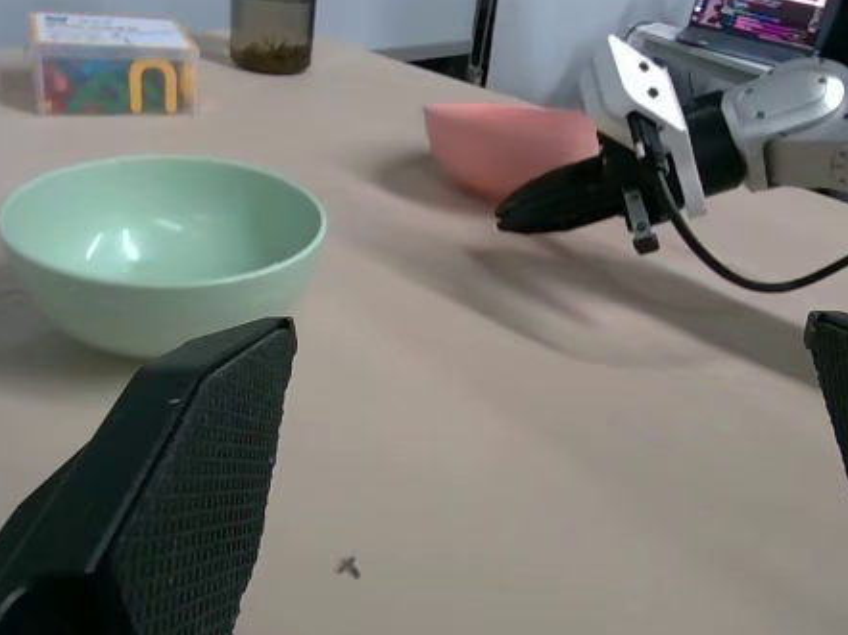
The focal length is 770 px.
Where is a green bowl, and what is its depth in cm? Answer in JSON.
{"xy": [144, 254], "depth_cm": 37.0}
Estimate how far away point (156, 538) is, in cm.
6.2
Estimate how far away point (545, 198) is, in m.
0.44
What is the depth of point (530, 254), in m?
0.46
